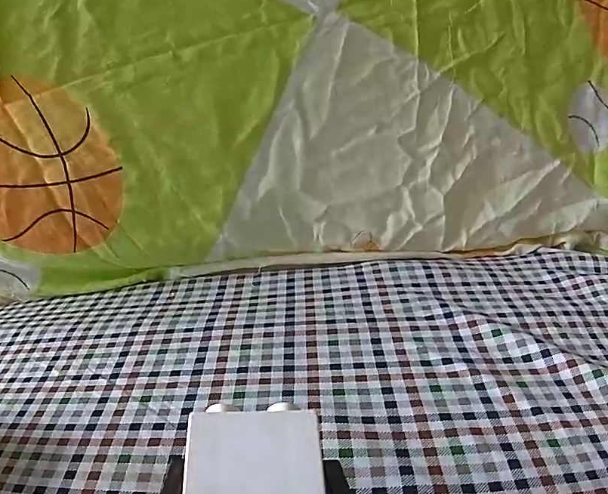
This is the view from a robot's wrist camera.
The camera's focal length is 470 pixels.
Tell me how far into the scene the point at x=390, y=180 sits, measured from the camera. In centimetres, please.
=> From where the picture was taken, the point at x=390, y=180 is about 36.7 centimetres away.
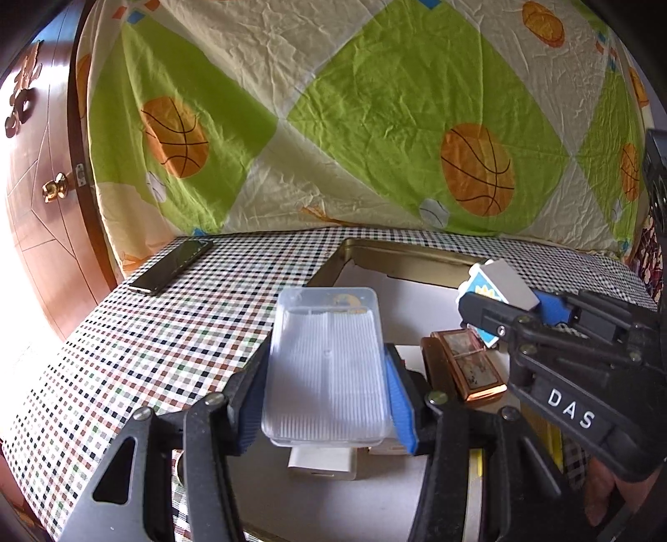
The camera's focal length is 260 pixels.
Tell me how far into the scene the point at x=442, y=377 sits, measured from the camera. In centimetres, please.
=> From where the picture was taken, the point at x=442, y=377 is about 15.9 centimetres away.
